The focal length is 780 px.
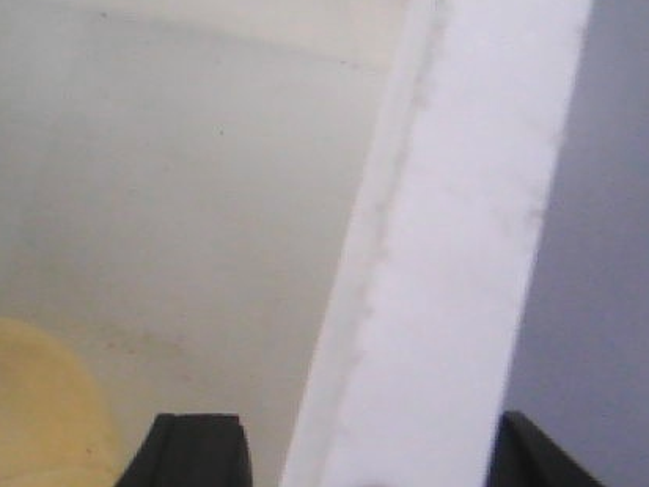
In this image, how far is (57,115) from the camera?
32.2 centimetres

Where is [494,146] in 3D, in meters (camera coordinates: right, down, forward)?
(0.017, -0.010, 0.077)

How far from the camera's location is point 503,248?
76 millimetres

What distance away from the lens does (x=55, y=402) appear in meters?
0.253

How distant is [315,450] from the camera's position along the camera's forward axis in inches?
2.81

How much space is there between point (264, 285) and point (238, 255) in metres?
0.016

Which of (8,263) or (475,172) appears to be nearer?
(475,172)

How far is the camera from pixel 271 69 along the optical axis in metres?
0.317

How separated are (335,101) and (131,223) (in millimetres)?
95

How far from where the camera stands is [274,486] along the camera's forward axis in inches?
10.75

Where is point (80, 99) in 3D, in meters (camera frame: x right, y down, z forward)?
(-0.100, -0.059, 0.323)

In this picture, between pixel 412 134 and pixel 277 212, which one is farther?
pixel 277 212

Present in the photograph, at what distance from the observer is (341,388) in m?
0.071

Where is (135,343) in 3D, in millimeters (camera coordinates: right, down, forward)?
(-71, 38, 294)

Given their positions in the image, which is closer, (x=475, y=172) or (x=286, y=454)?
(x=475, y=172)

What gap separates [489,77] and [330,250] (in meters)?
0.227

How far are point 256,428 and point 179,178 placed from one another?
0.342ft

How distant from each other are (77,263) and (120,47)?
9.1 centimetres

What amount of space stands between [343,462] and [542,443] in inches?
1.59

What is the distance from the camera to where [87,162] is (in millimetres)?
317

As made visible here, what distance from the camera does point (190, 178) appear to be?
1.028ft
